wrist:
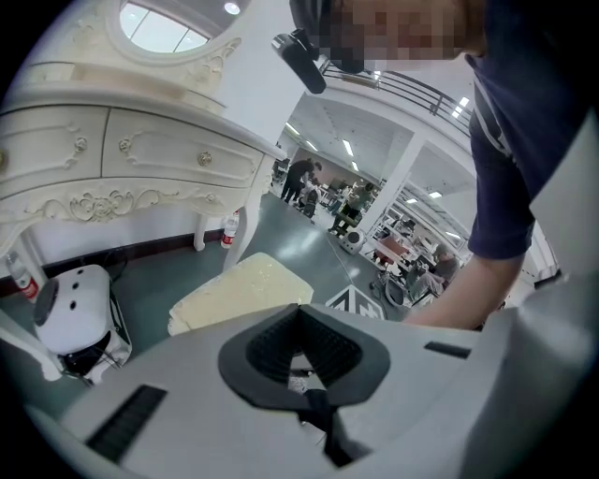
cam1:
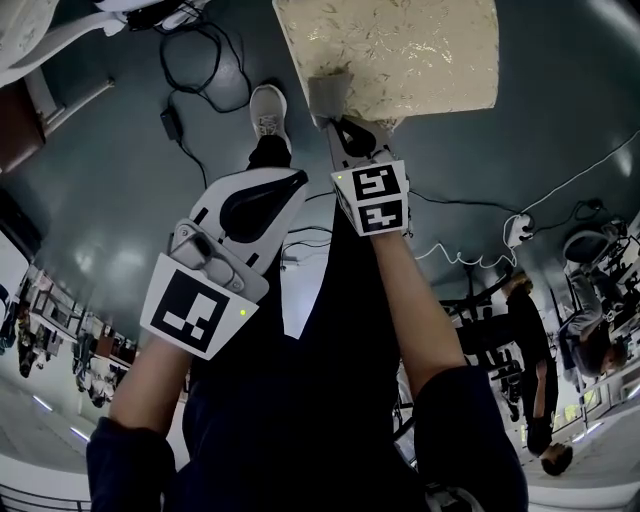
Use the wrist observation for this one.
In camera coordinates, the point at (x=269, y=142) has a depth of 14.3 inches.
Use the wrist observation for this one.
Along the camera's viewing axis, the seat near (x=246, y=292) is 12.7 inches out.
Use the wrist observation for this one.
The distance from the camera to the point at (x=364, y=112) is 85.8 inches.
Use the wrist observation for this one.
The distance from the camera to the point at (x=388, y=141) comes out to 109.2 inches.
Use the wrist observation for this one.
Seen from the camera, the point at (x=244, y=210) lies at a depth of 19.7 inches.
